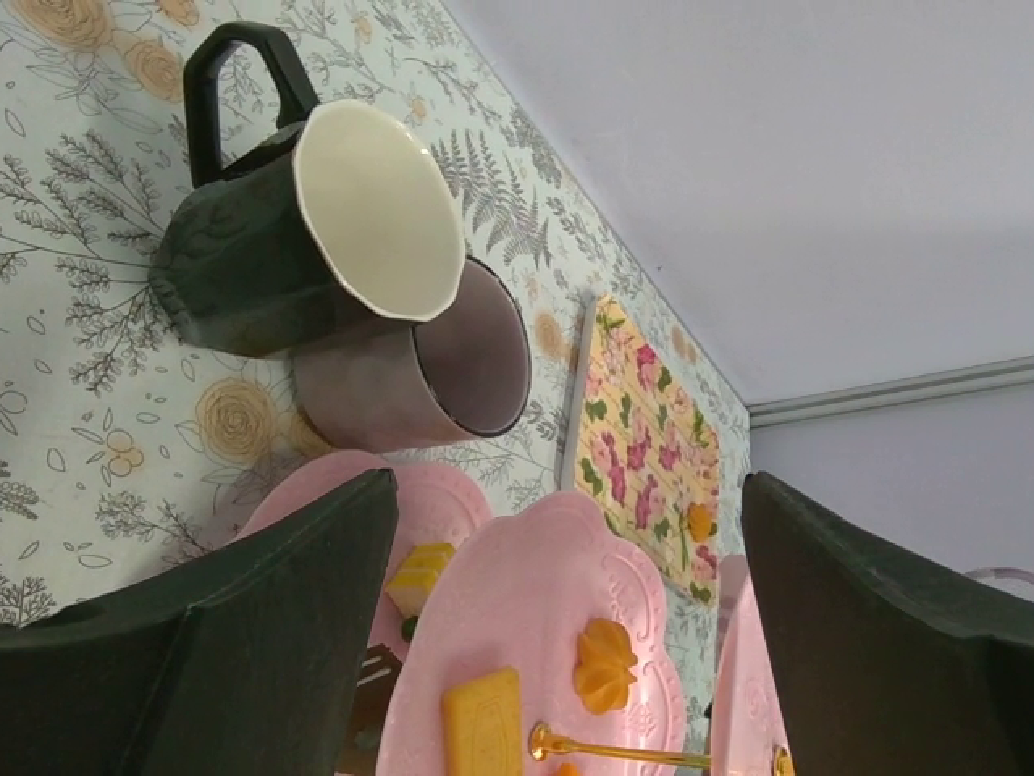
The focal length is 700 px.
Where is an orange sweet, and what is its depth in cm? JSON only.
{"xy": [603, 678], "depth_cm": 31.4}
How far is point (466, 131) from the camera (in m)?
0.512
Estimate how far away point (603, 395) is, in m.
0.616
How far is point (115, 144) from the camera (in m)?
0.284
